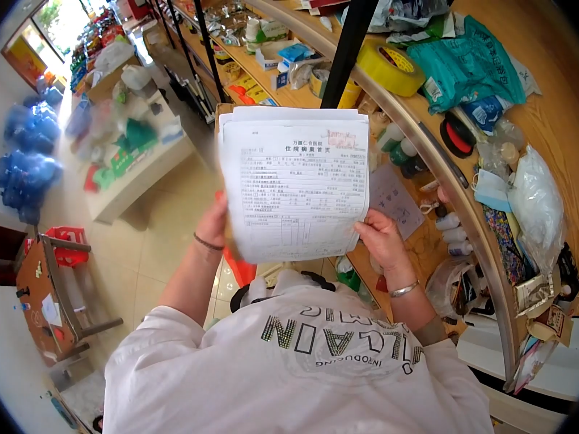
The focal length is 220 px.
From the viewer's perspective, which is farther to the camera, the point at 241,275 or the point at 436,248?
the point at 436,248

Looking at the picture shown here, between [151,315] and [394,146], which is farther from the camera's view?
[394,146]

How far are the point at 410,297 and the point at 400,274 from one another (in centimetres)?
4.7

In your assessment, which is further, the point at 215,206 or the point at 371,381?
the point at 215,206

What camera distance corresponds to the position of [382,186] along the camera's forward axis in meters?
0.717

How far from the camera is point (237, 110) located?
11.72 inches

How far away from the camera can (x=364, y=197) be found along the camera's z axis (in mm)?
325

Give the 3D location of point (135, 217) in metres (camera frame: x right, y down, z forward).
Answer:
(-1.426, -0.002, 1.707)

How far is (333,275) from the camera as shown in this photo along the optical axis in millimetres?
1587

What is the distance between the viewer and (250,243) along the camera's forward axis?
0.390m

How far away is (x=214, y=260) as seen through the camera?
37.9cm

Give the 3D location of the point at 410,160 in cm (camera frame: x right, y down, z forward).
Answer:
(41.0, -19.2, 66.6)

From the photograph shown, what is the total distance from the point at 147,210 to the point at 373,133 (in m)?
1.881

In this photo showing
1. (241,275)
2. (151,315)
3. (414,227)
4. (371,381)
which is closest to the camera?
(371,381)

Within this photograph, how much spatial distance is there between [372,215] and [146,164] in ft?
4.051

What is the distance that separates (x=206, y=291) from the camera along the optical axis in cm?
36.0

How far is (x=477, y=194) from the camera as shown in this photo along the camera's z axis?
287mm

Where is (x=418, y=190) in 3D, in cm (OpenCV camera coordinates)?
(48.5, -9.9, 73.8)

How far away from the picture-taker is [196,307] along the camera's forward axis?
0.336m

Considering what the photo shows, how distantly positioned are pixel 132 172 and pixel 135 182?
0.071 metres

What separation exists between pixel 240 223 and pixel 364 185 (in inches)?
8.06

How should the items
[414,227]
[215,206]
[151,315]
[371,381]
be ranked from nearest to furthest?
[371,381], [151,315], [215,206], [414,227]

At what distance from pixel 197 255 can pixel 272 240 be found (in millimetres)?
135
